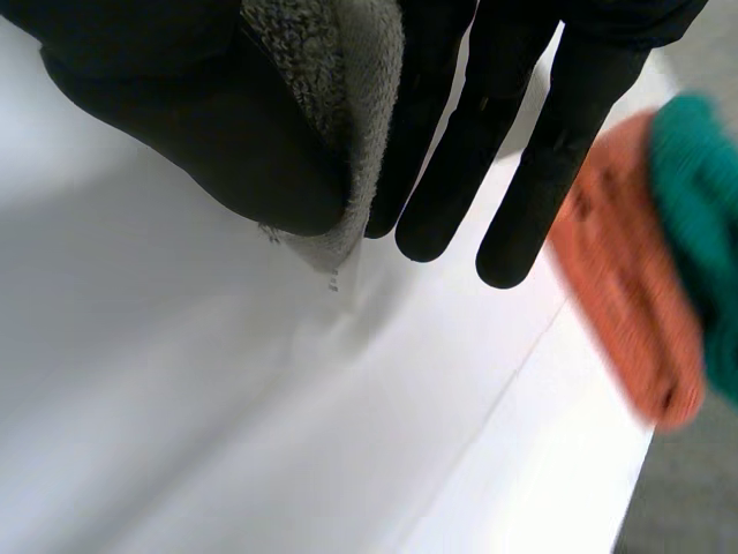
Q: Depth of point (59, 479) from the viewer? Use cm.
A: 13.7 cm.
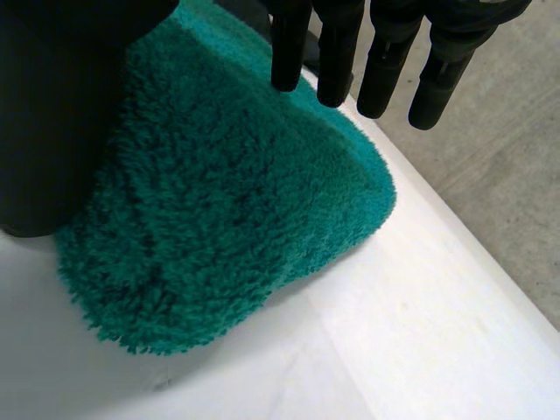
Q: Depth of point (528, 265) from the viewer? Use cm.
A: 54.2 cm.
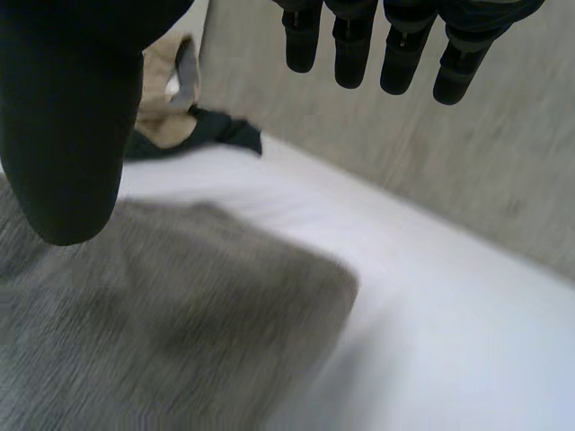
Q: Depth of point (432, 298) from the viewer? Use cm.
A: 36.5 cm.
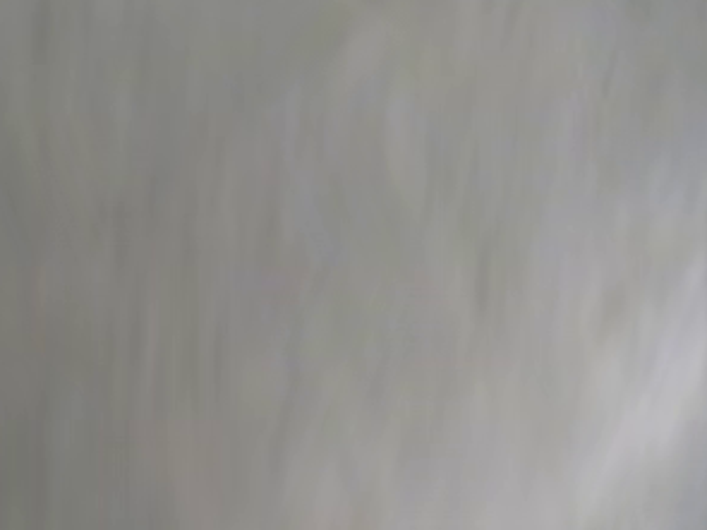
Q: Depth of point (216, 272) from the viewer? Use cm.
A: 90.6 cm.
